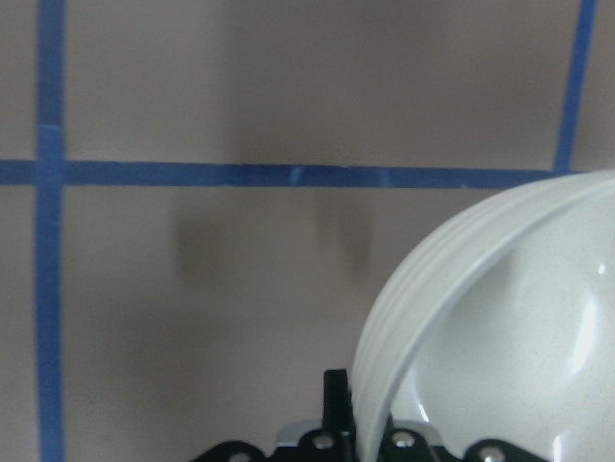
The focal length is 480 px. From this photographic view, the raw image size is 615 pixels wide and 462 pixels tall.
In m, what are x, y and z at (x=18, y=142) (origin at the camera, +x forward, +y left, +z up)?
(0.188, 0.113, 0.035)

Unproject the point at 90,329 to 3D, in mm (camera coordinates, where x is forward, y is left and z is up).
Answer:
(208, 94, -42)

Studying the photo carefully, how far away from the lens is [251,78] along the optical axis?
204 mm

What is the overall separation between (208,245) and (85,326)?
62 mm

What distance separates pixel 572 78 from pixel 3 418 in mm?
311

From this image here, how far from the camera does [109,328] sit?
0.210m

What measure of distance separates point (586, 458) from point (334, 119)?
0.557ft

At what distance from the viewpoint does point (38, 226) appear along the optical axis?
195mm

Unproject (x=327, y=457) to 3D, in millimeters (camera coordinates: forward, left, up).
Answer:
(107, -4, -50)

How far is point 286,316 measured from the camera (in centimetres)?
22.8

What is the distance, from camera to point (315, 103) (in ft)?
0.698

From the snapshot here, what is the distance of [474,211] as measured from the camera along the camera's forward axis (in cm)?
13.7

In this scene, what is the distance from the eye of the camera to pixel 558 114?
0.802ft

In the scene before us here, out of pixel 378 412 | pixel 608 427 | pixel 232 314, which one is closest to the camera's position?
pixel 378 412

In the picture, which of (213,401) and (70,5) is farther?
(213,401)

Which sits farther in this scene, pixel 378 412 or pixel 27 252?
pixel 27 252

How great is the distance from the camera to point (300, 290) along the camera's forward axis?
0.228 metres

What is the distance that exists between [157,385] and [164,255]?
0.199ft

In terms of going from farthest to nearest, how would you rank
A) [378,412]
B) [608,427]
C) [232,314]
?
[232,314] → [608,427] → [378,412]

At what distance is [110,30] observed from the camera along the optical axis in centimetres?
18.8

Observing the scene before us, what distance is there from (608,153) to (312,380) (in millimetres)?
199

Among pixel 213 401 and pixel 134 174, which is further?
pixel 213 401
